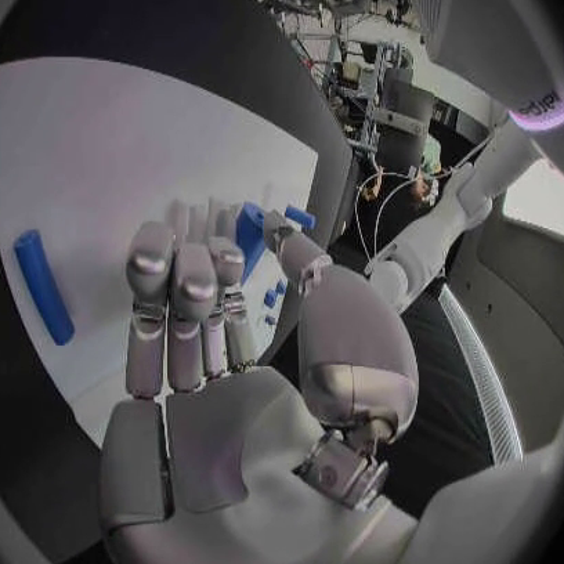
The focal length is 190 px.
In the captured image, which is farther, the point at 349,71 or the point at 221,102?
the point at 349,71

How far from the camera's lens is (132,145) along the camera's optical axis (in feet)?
0.23

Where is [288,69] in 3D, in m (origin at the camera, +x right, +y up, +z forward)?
(0.013, 0.193, 0.157)

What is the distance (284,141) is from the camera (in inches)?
7.90

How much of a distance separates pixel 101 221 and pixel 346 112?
151.9 centimetres

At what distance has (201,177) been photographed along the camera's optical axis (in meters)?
0.12

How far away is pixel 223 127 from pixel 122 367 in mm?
180

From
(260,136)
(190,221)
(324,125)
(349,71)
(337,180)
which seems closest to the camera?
(190,221)

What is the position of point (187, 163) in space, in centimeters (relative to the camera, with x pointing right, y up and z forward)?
(-6.6, 6.6, 10.8)

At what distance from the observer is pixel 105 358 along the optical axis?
9.6 cm

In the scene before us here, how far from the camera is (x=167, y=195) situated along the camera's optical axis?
10.4 centimetres

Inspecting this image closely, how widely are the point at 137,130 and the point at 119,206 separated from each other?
1.48 inches

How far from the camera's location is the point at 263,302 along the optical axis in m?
0.32

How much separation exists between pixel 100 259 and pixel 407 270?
0.45m

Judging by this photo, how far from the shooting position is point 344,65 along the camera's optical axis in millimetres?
895

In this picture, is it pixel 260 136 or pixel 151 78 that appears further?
pixel 260 136

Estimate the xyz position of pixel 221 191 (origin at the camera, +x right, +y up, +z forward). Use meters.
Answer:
(-0.052, 0.063, 0.147)

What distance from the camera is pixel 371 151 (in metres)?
0.98

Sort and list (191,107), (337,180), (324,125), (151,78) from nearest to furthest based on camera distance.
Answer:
(151,78) → (191,107) → (324,125) → (337,180)

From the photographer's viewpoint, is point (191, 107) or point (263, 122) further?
point (263, 122)

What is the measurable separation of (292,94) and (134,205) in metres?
0.21

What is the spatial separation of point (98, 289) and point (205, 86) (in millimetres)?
133

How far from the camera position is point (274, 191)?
0.22 meters
